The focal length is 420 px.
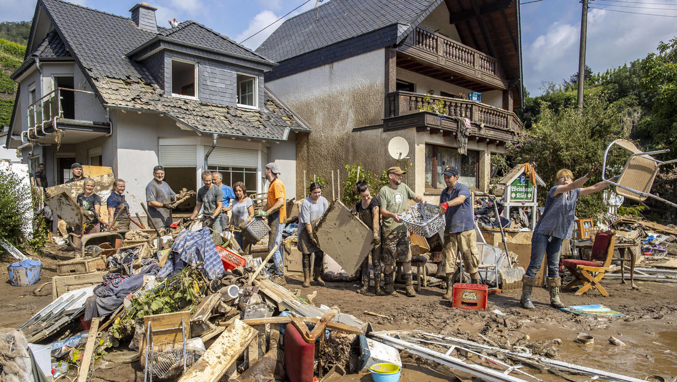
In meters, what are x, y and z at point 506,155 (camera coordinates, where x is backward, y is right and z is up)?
(-15.84, 6.35, 1.33)

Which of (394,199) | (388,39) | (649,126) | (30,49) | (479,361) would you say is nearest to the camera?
(479,361)

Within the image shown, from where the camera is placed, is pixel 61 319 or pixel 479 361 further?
pixel 61 319

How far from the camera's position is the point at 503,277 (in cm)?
693

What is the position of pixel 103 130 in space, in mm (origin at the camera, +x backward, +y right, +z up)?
(-10812, -6059, 1560)

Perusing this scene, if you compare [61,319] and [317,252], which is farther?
[317,252]

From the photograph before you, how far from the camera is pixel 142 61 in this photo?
40.5 feet

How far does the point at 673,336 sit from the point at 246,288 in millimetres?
5016

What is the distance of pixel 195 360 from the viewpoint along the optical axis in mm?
3998

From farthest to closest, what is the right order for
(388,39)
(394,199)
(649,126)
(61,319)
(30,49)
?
(649,126)
(30,49)
(388,39)
(394,199)
(61,319)

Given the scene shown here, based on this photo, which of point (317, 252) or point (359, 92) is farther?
point (359, 92)

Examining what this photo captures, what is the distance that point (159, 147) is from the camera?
11.4 metres

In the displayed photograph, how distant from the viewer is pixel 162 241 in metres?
7.85

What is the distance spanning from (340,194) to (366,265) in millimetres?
6883

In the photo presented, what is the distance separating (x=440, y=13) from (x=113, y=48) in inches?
455

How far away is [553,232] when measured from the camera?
5.82 meters

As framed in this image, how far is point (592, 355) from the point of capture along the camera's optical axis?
13.9 feet

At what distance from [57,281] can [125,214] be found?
10.5ft

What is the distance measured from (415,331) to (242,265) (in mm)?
2691

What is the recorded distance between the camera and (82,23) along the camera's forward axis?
510 inches

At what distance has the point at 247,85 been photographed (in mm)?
13875

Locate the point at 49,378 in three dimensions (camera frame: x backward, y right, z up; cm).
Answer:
(-395, -273, -177)

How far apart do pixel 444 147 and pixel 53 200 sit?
1077 centimetres
